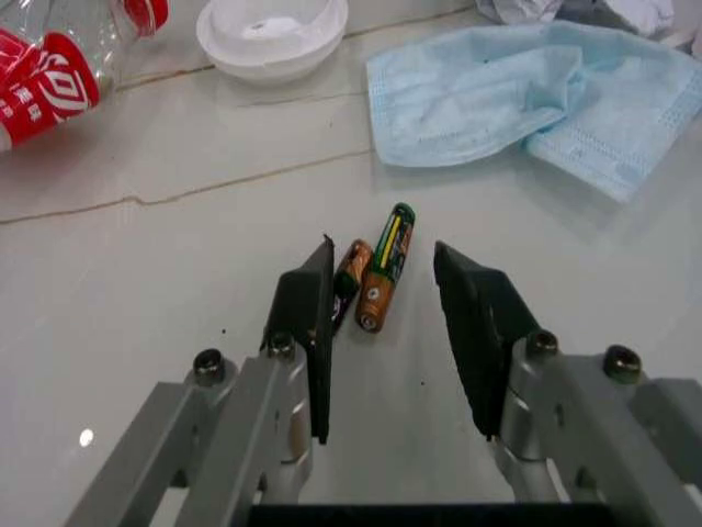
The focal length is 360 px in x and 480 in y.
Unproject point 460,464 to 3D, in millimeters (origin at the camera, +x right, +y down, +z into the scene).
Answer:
(32, 43, 101)

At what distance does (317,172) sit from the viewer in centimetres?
16.8

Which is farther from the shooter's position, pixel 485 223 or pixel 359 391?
pixel 485 223

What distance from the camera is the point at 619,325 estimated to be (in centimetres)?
12.0

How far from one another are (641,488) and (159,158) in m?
0.201

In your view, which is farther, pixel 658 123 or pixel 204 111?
pixel 204 111

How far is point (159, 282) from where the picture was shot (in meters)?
0.140

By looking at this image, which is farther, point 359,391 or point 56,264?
point 56,264

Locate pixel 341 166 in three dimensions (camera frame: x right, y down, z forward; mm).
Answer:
(-4, -35, 170)

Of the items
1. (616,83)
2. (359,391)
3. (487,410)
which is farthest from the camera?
(616,83)

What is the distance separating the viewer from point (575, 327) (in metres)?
0.121

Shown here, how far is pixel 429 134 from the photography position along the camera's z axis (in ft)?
0.576

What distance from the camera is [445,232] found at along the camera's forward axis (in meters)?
0.145

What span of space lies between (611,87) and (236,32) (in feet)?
0.686

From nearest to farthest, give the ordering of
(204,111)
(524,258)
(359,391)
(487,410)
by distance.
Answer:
1. (487,410)
2. (359,391)
3. (524,258)
4. (204,111)

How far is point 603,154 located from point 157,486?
0.172m

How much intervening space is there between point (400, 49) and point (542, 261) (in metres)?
0.124

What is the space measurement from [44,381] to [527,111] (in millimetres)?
217

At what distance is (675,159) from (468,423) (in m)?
0.140

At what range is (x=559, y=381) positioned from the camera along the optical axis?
2.92 inches

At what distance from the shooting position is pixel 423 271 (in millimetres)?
136

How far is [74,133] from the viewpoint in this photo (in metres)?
0.196

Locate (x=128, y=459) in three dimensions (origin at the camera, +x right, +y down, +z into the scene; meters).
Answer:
(-0.040, 0.027, 0.064)
